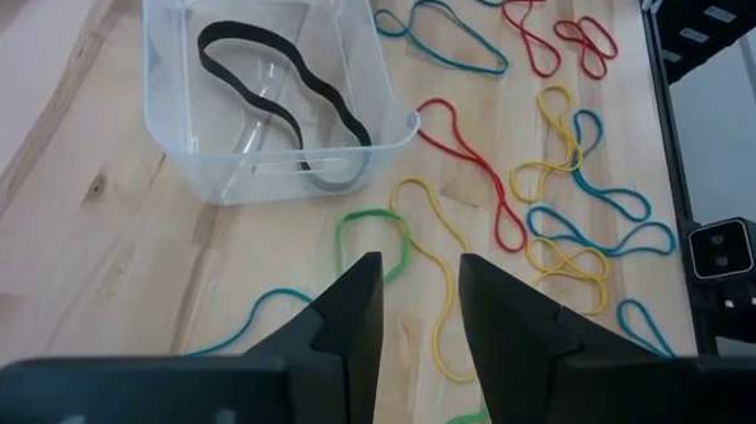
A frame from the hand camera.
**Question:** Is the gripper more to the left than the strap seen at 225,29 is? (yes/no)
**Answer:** no

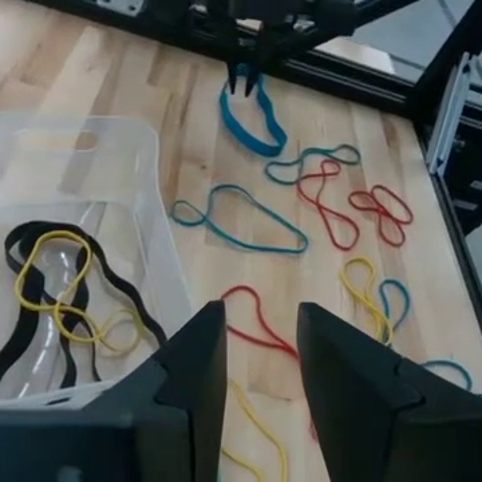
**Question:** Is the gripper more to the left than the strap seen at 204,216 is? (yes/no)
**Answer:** no

